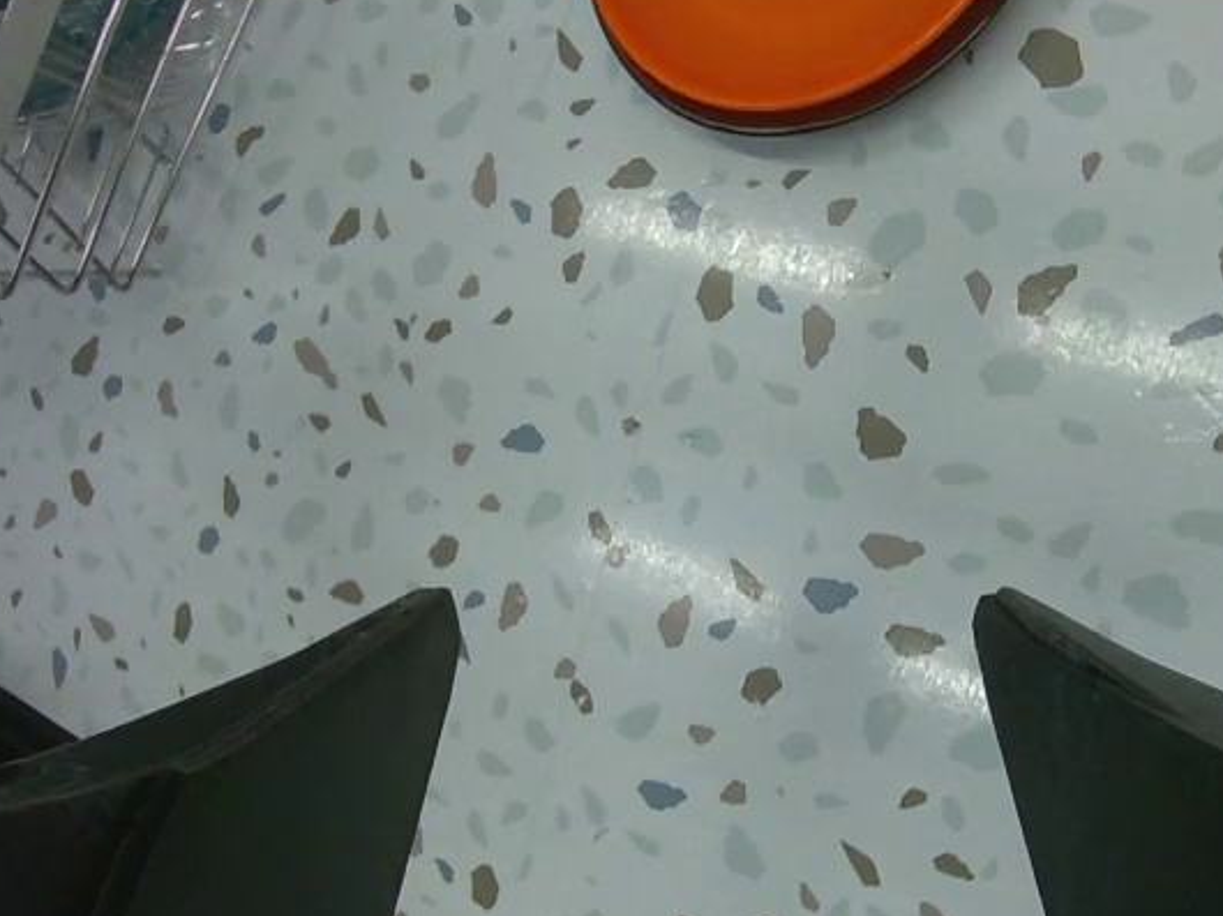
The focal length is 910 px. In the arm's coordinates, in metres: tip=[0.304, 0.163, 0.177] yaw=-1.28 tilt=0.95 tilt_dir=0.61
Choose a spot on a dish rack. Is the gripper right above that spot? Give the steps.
Dish rack: pixel (104, 33)
Going straight down, the gripper lands at: (912, 554)
Offset right in the picture ≈ -0.270 m
Offset up in the picture ≈ 0.185 m
Picture right, in the arm's axes = (cos(yaw), sin(yaw)) = (cos(-1.28), sin(-1.28)) = (0.287, -0.958)
Picture up, in the arm's axes = (-sin(yaw), cos(yaw)) = (0.958, 0.287)
Move = offset right · picture right + offset up · picture up = -0.270 · (0.287, -0.958) + 0.185 · (0.958, 0.287) = (0.100, 0.312) m
Target = tip + move = (0.304, 0.163) + (0.100, 0.312) = (0.404, 0.475) m
Distance to move = √(0.100² + 0.312²) = 0.328 m
Lined up (within 0.02 m)? 0.328 ≥ 0.02, so no
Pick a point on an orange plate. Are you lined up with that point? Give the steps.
Orange plate: pixel (755, 28)
Going straight down, the gripper lands at: (912, 554)
Offset right in the picture ≈ -0.046 m
Offset up in the picture ≈ 0.174 m
Picture right, in the arm's axes = (cos(yaw), sin(yaw)) = (cos(-1.28), sin(-1.28)) = (0.287, -0.958)
Picture up, in the arm's axes = (-sin(yaw), cos(yaw)) = (0.958, 0.287)
Move = offset right · picture right + offset up · picture up = -0.046 · (0.287, -0.958) + 0.174 · (0.958, 0.287) = (0.153, 0.094) m
Target = tip + move = (0.304, 0.163) + (0.153, 0.094) = (0.457, 0.257) m
Distance to move = √(0.153² + 0.094²) = 0.180 m
Lined up (within 0.02 m)? 0.180 ≥ 0.02, so no
